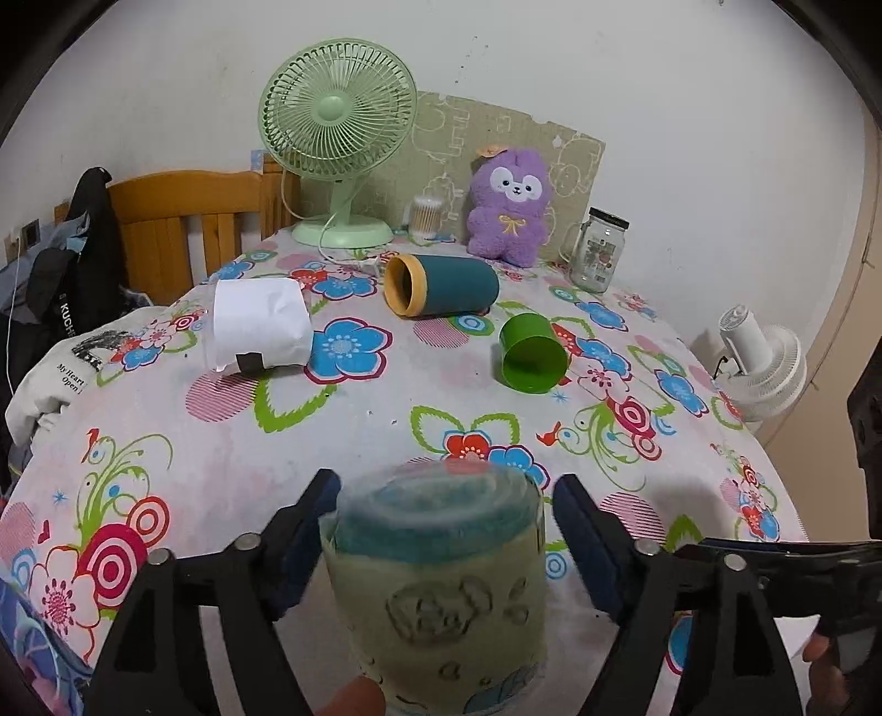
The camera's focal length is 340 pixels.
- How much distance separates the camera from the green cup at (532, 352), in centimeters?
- approx. 26.8 cm
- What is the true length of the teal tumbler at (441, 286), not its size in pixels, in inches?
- approx. 4.8 in
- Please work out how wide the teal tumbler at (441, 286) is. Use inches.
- approx. 2.4 in
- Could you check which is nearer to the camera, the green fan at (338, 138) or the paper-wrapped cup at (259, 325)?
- the paper-wrapped cup
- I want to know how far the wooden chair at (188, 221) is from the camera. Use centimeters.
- approx. 54.6 cm
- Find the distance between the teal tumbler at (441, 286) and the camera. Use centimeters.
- approx. 30.7 cm
